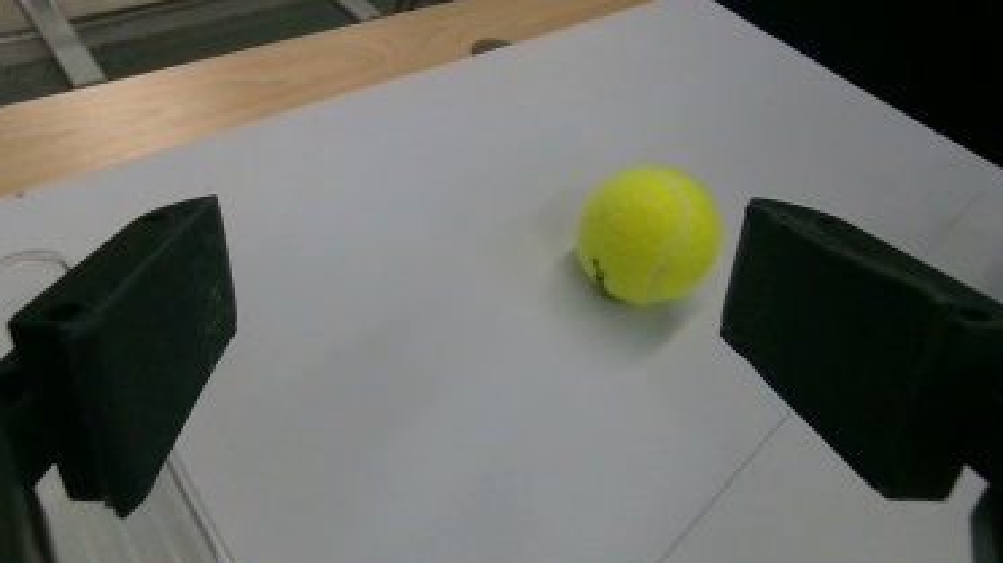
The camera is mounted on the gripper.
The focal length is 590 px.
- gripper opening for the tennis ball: 0.062 m.
